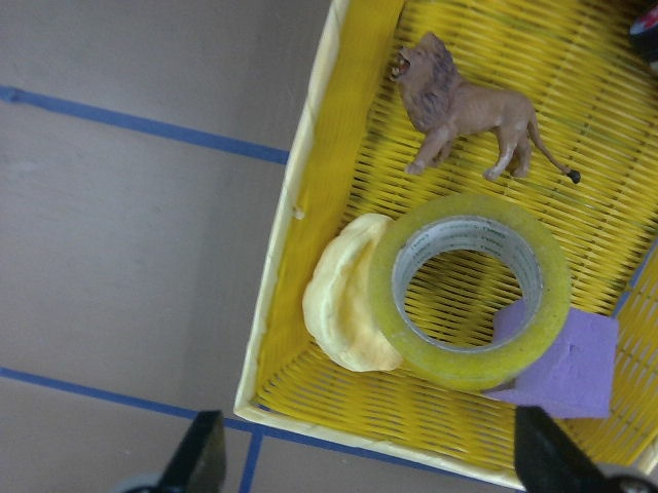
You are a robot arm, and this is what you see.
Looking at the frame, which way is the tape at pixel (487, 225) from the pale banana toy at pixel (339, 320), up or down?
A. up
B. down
A
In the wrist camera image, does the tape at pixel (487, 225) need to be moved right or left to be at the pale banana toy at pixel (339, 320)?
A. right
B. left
B
